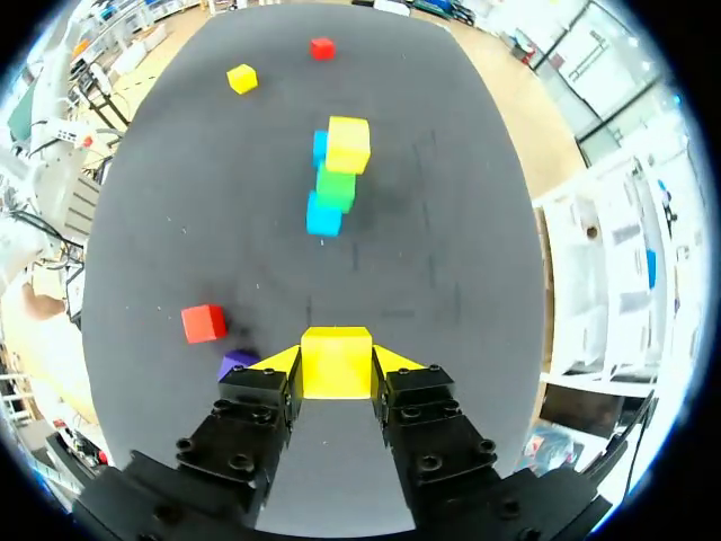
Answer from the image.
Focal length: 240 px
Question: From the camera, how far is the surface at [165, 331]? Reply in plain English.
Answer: The distance from the camera to the surface at [165, 331] comes out to 0.195 m.

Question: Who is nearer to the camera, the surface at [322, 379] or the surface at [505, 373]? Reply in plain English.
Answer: Comparing the surface at [322, 379] and the surface at [505, 373], the smaller distance from the camera belongs to the surface at [322, 379].

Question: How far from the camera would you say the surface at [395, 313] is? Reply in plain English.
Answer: The surface at [395, 313] sits 0.229 m from the camera.

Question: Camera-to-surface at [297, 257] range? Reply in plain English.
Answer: In this image, the depth of the surface at [297, 257] is roughly 0.227 m.

